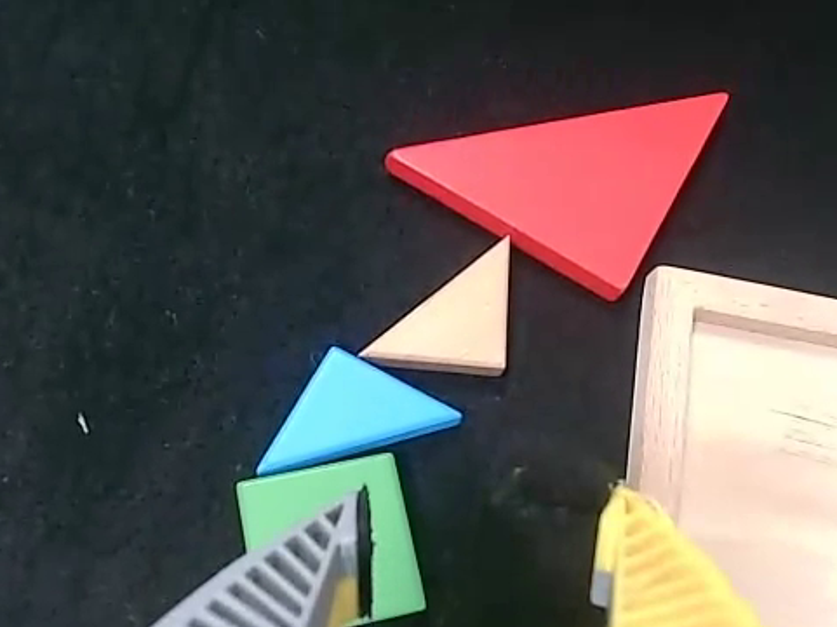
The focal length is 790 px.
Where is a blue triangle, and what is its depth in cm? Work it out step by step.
Location: (354, 410)
Endpoints: (333, 347), (360, 449)
Span in the image = √((360 − 333)² + (449 − 347)²) = 106 px
Physical span ≈ 2.4 cm
Depth = focal length × physical span / span in the image = 790 × 2.4 / 106 = 17.9 cm
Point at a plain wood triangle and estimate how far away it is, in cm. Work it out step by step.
Location: (455, 331)
Endpoints: (433, 295), (496, 374)
Span in the image = √((496 − 433)² + (374 − 295)²) = 101 px
Physical span ≈ 2.4 cm
Depth = focal length × physical span / span in the image = 790 × 2.4 / 101 = 18.8 cm
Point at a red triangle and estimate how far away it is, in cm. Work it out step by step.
Location: (583, 188)
Endpoints: (555, 120), (583, 283)
Span in the image = √((583 − 555)² + (283 − 120)²) = 165 px
Physical span ≈ 4.5 cm
Depth = focal length × physical span / span in the image = 790 × 4.5 / 165 = 21.5 cm
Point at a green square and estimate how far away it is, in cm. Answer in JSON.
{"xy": [277, 502], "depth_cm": 17.1}
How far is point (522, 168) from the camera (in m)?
0.201
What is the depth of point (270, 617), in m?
0.098
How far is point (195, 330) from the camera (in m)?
0.185
